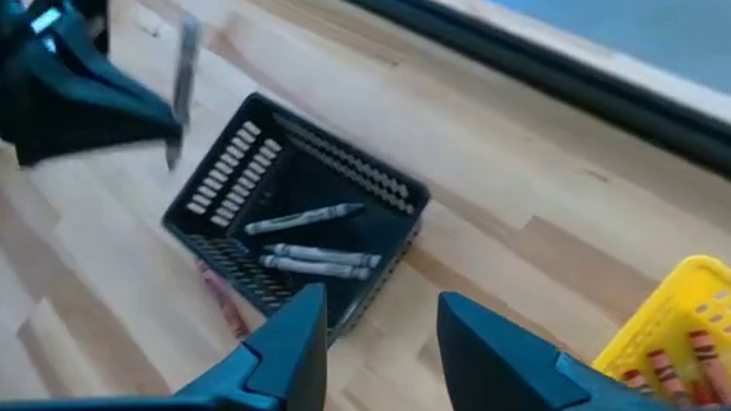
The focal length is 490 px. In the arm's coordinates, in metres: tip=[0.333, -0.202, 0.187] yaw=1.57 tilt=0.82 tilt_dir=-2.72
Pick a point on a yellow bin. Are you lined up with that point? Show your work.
Yellow bin: at (707, 299)
Going straight down, the gripper lands at: (505, 371)
Error right in the picture ≈ 0.097 m
Error up in the picture ≈ 0.027 m
Picture right, in the arm's axes = (cos(yaw), sin(yaw)) = (cos(1.57), sin(1.57)) = (0.001, 1.000)
Picture up, in the arm's axes = (-sin(yaw), cos(yaw)) = (-1.000, 0.001)
Move = error right × picture right + error up × picture up = 0.097 × (0.001, 1.000) + 0.027 × (-1.000, 0.001) = (-0.027, 0.097) m
New position = tip + move = (0.333, -0.202) + (-0.027, 0.097) = (0.306, -0.105) m
Length of the move = √((-0.027)² + 0.097²) = 0.101 m
Lined up (within 0.02 m)? 0.101 ≥ 0.02, so no
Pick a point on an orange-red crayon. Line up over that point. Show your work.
Orange-red crayon: at (701, 339)
Going straight down, the gripper lands at: (505, 371)
Error right in the picture ≈ 0.096 m
Error up in the picture ≈ 0.011 m
Picture right, in the arm's axes = (cos(yaw), sin(yaw)) = (cos(1.57), sin(1.57)) = (0.001, 1.000)
Picture up, in the arm's axes = (-sin(yaw), cos(yaw)) = (-1.000, 0.001)
Move = error right × picture right + error up × picture up = 0.096 × (0.001, 1.000) + 0.011 × (-1.000, 0.001) = (-0.011, 0.096) m
New position = tip + move = (0.333, -0.202) + (-0.011, 0.096) = (0.322, -0.106) m
Length of the move = √((-0.011)² + 0.096²) = 0.097 m
Lined up already (within 0.02 m)? 0.097 ≥ 0.02, so no
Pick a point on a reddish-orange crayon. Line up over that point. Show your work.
Reddish-orange crayon: at (237, 324)
Going straight down, the gripper lands at: (505, 371)
Error right in the picture ≈ -0.180 m
Error up in the picture ≈ 0.037 m
Picture right, in the arm's axes = (cos(yaw), sin(yaw)) = (cos(1.57), sin(1.57)) = (0.001, 1.000)
Picture up, in the arm's axes = (-sin(yaw), cos(yaw)) = (-1.000, 0.001)
Move = error right × picture right + error up × picture up = -0.180 × (0.001, 1.000) + 0.037 × (-1.000, 0.001) = (-0.037, -0.180) m
New position = tip + move = (0.333, -0.202) + (-0.037, -0.180) = (0.296, -0.382) m
Length of the move = √((-0.037)² + (-0.180)²) = 0.184 m
Lined up already (within 0.02 m)? 0.184 ≥ 0.02, so no
